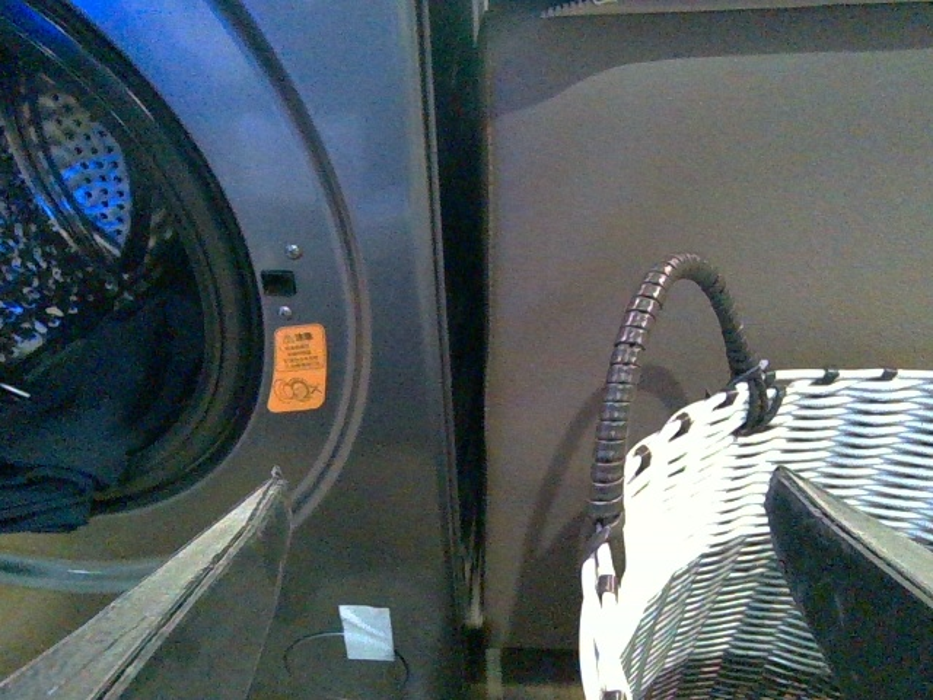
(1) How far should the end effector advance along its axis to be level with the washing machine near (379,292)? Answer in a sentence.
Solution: In the gripper's forward direction, the gap from the tips to the washing machine near (379,292) measures 21.5 centimeters.
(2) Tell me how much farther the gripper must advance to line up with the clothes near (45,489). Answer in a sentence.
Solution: Along where the gripper points, the separation between its tips and the clothes near (45,489) is 22.8 centimeters.
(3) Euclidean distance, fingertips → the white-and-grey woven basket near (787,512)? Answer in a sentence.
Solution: Measured from the fingertips, the white-and-grey woven basket near (787,512) is 4.4 centimeters away.
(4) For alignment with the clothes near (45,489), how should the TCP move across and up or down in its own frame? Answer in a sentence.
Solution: To center the clothes near (45,489) on the tool axis, the gripper moves 30.6 centimeters left and 21.4 centimeters down.
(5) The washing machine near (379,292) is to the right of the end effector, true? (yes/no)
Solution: no
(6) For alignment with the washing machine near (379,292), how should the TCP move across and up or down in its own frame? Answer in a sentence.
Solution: To line the gripper up with the washing machine near (379,292) in its own frame, it should move 5.6 centimeters left and 5.8 centimeters down.
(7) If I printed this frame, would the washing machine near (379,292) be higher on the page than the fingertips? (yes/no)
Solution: Yes.
